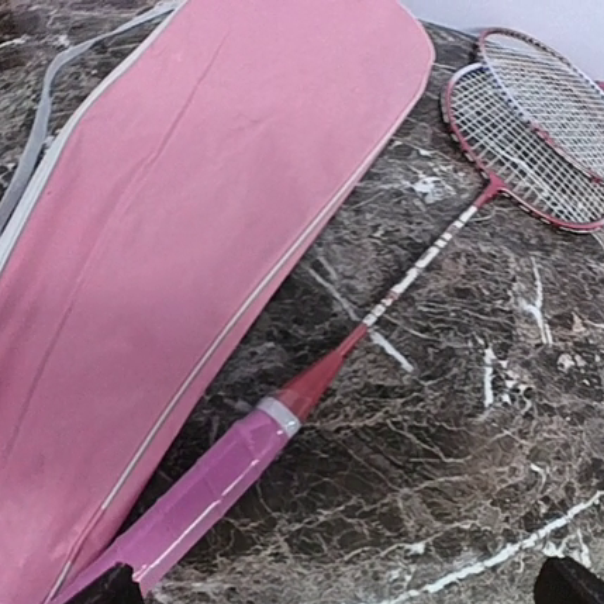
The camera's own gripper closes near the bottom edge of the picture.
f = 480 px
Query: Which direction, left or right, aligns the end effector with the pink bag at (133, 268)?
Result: Hmm, left.
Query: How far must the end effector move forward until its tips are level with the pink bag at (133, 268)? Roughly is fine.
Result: About 0.18 m along the axis.
